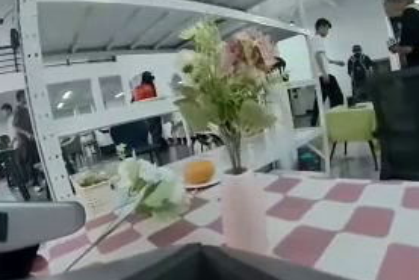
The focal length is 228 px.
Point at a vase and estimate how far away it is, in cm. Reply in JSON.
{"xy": [243, 210], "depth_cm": 26.3}
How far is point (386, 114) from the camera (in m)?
1.029
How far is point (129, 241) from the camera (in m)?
0.400
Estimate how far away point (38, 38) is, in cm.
55.5
